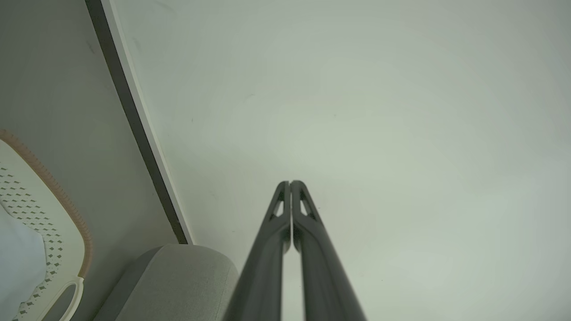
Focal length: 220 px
**Question:** Which is further off, the point at (213, 207) or the wall at (292, 142)?
**Answer:** The point at (213, 207).

**Question:** please estimate depth for the point at (389, 171)
Give it in centimetres. Spell it out.
**Answer:** Seventy-one centimetres.

**Question:** Estimate depth: the point at (226, 135). Give it in centimetres. Spell it out.
**Answer:** Sixty-six centimetres.

**Question:** What's the straight distance from the wall at (292, 142) over to the point at (498, 27) (centimetres)? Spell it out.
**Answer:** Fifty-seven centimetres.

**Question:** Of the point at (188, 232) and the point at (252, 15), which lies nearer to the camera?
**Answer:** The point at (252, 15).

